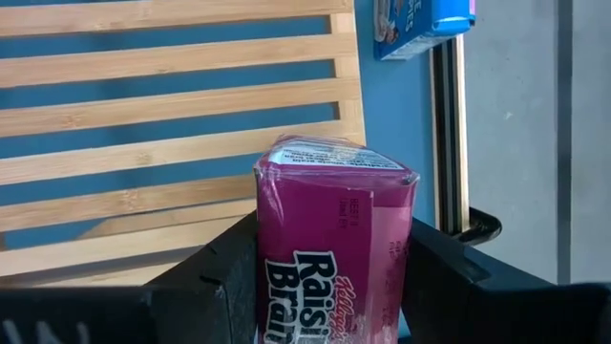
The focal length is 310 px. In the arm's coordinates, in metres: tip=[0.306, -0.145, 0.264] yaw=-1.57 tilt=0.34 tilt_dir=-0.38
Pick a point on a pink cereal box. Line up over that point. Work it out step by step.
Pink cereal box: at (335, 248)
Going straight down, the gripper lands at: (333, 223)
Gap right in the image ≈ -0.006 m
Gap up in the image ≈ -0.001 m
Image right, in the arm's axes = (cos(yaw), sin(yaw)) = (cos(-1.57), sin(-1.57)) = (0.001, -1.000)
Image up, in the arm's axes = (-sin(yaw), cos(yaw)) = (1.000, 0.001)
Move = gap right × image right + gap up × image up = -0.006 × (0.001, -1.000) + (-0.001) × (1.000, 0.001) = (-0.001, 0.006) m
Goal = tip + move = (0.306, -0.145) + (-0.001, 0.006) = (0.305, -0.139) m
Length of the move = √((-0.001)² + 0.006²) = 0.006 m
Lined up to begin with (within 0.02 m)? 0.006 < 0.02, so yes
